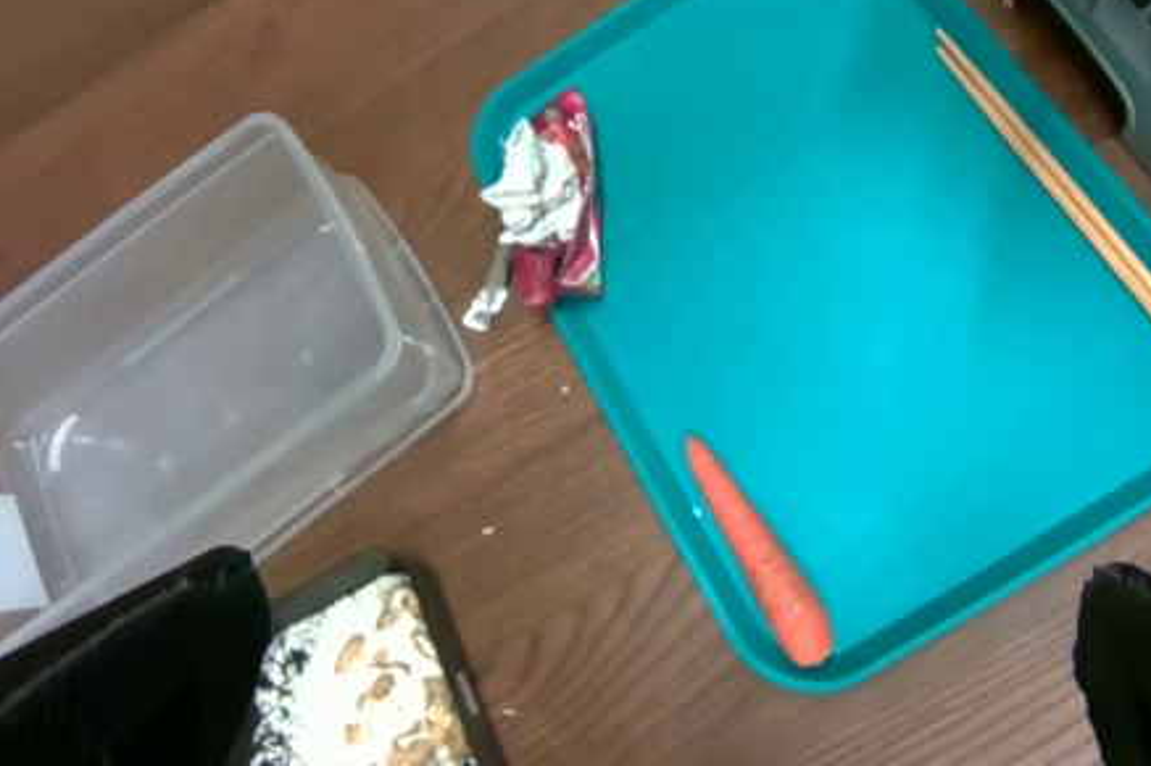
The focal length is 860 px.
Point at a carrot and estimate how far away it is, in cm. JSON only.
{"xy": [791, 606], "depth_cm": 42.3}
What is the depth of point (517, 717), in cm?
46.9
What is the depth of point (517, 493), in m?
0.502
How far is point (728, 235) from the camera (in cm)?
51.0
